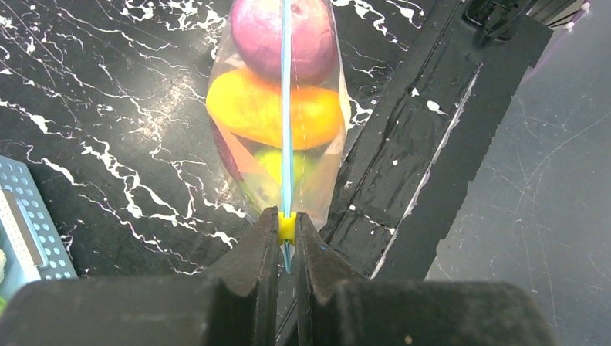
Q: Which is the closer of the two, the point at (414, 266) or the point at (468, 4)?
1: the point at (414, 266) 2: the point at (468, 4)
A: 1: the point at (414, 266)
Q: camera to the point at (180, 246) distance pls
1: 28.5 inches 2: 15.0 inches
A: 2: 15.0 inches
Q: Could you estimate how far the point at (413, 249) is from the camera?
1: 32.8 inches 2: 3.6 inches 3: 7.5 inches 4: 15.7 inches
A: 4: 15.7 inches
Q: How far is the point at (349, 235) from me, looking through this camera?
1: 9.3 inches 2: 15.8 inches 3: 26.6 inches
A: 2: 15.8 inches
Q: Compared with the point at (579, 185), is the point at (416, 287) closer to the camera?
1: No 2: Yes
A: 2: Yes
Q: How long would a straight line from the point at (349, 235) to the point at (414, 266) be?
1: 3.3 inches 2: 1.5 inches
A: 1: 3.3 inches
